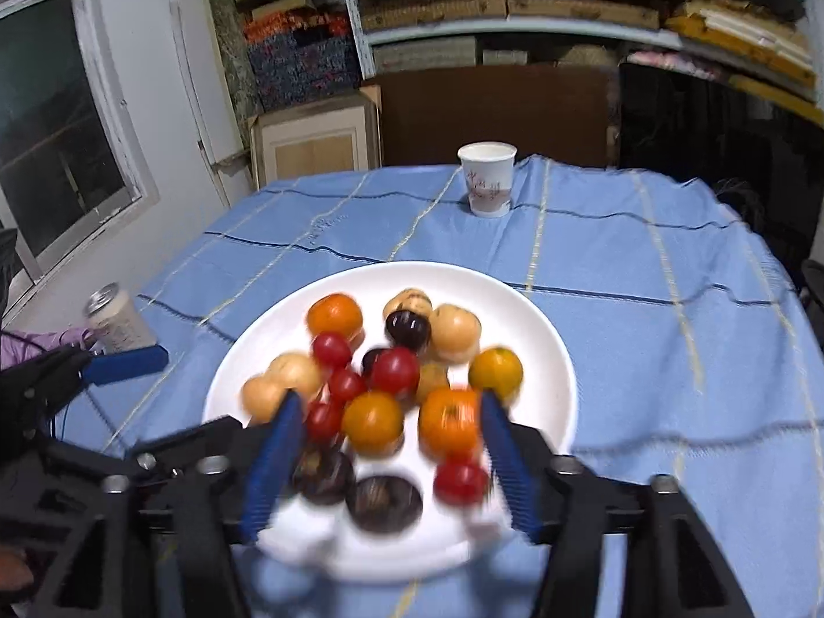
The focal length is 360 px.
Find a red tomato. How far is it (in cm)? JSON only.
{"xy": [395, 374], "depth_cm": 21.6}
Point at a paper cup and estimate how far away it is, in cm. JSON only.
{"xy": [488, 162], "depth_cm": 38.5}
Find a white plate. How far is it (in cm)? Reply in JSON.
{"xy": [311, 536], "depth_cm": 17.2}
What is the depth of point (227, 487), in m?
0.070
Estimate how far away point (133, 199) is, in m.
1.115
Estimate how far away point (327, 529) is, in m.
0.178
